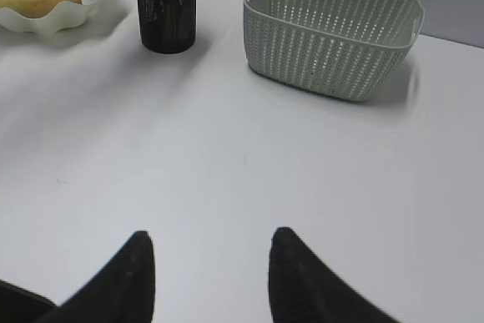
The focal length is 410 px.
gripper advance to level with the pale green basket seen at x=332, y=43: 358 millimeters
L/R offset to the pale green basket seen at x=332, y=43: right: 133 millimeters
